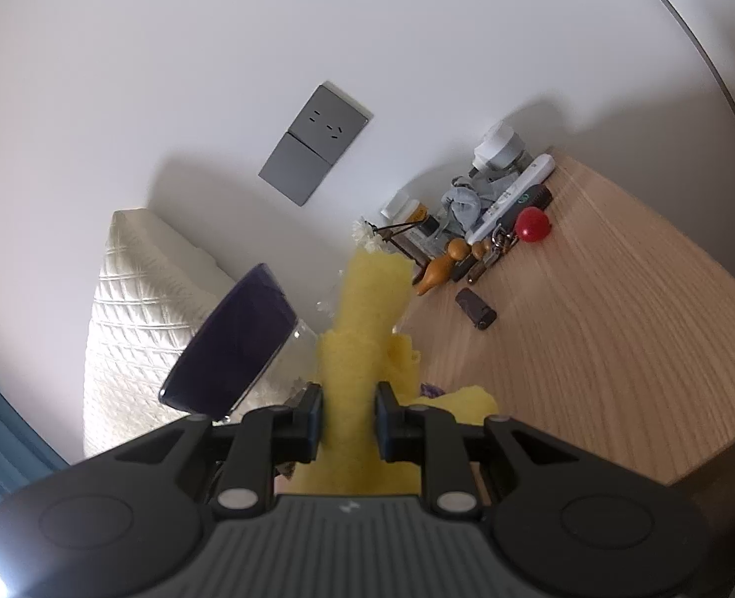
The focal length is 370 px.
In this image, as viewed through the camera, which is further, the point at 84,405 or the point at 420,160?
the point at 84,405

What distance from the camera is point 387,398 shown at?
110 millimetres

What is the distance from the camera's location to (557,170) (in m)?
0.368

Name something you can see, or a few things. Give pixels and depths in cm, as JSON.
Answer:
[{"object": "tabletop", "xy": [604, 332], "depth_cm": 18.1}]

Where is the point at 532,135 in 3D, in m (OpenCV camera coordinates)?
(0.226, -0.220, 0.435)

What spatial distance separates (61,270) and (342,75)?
2.821 feet

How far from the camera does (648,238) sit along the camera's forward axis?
0.615 ft

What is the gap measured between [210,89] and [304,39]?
0.559 ft

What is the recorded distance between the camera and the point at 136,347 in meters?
0.617

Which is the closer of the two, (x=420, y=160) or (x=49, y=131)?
(x=420, y=160)

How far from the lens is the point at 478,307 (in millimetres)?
315

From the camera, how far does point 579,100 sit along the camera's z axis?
1.282 ft

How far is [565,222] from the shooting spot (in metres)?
0.290

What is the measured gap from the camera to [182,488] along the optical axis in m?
0.059

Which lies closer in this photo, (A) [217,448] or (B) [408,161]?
(A) [217,448]

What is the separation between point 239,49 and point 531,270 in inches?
19.49

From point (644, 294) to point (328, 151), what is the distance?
1.471ft

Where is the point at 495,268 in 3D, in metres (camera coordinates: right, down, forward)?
(0.126, -0.030, 0.353)
